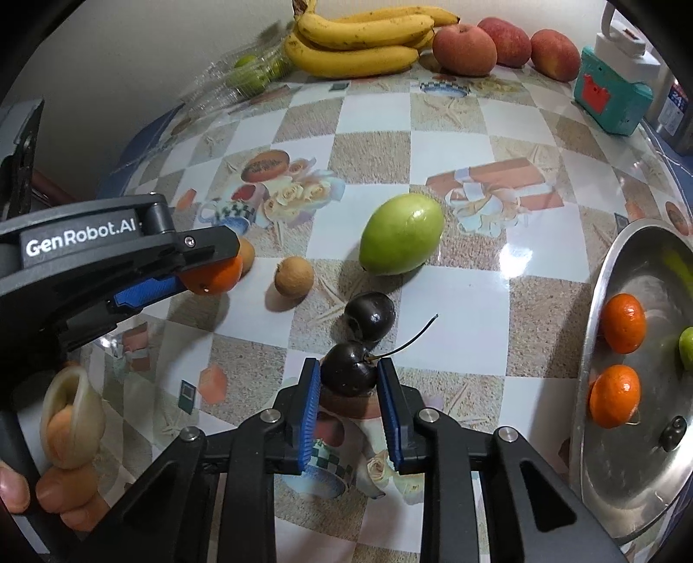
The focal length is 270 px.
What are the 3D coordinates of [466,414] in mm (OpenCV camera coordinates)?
(68, 65, 128)

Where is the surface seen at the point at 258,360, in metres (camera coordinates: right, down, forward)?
(-0.058, 0.042, 0.169)

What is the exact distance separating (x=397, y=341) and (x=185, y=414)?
17.6cm

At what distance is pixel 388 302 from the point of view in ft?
0.469

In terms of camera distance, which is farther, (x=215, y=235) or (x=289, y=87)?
(x=289, y=87)

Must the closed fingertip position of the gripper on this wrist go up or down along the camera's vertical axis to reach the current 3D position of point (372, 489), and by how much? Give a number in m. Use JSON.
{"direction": "down", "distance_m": 0.077}

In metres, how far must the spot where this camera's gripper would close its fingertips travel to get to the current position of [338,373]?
0.009

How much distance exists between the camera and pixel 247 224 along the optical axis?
205 millimetres

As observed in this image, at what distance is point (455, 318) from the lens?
0.144 meters

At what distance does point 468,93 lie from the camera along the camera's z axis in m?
0.184

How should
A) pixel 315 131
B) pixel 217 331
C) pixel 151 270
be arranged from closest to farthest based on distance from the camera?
pixel 151 270 → pixel 217 331 → pixel 315 131

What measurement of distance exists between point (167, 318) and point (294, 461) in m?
0.206

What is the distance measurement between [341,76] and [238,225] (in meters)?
0.215

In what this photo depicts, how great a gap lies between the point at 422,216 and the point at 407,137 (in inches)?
4.23

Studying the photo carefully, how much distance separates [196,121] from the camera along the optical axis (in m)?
0.309

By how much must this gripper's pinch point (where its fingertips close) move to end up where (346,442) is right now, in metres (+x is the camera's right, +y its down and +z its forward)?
(-0.001, 0.049, 0.011)

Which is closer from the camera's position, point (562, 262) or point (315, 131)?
point (562, 262)

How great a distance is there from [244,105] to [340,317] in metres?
0.330

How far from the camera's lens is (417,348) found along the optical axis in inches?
5.73

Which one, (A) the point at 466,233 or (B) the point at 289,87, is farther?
(B) the point at 289,87

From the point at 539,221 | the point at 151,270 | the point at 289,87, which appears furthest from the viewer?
the point at 289,87

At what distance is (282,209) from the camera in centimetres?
19.8

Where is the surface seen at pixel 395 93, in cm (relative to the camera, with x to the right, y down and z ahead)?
(5.0, -20.5, 20.5)

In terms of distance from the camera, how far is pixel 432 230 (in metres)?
0.131

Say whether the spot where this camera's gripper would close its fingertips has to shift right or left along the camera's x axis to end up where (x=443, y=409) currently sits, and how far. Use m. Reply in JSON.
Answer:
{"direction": "right", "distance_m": 0.054}

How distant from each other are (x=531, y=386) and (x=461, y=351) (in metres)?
0.050

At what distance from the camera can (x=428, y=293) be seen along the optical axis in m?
0.152
